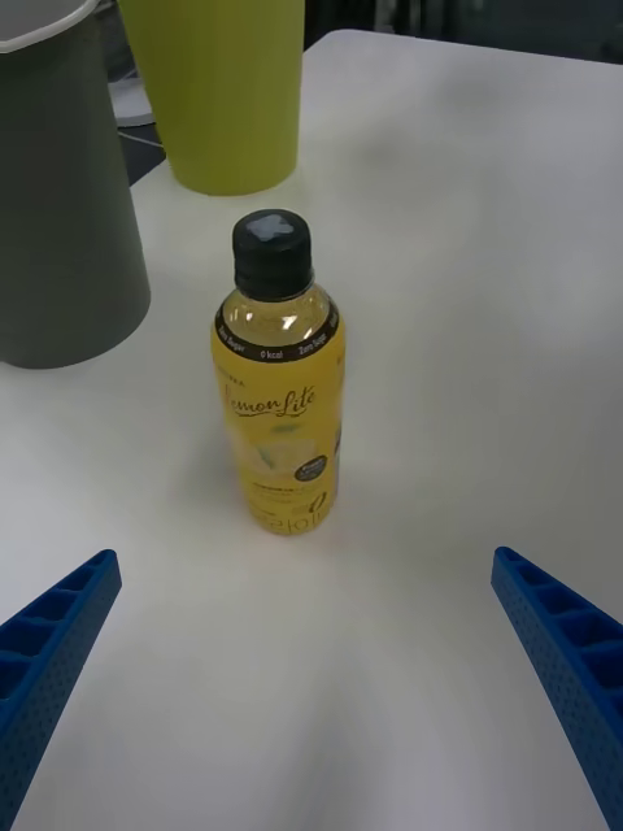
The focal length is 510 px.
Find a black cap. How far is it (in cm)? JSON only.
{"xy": [269, 255], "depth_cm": 18.7}
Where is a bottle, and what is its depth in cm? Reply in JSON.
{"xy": [278, 353], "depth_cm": 21.1}
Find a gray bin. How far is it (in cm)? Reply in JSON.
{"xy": [72, 266], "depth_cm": 37.6}
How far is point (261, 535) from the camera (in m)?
0.339
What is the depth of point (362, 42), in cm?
90.7
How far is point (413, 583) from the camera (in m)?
0.318
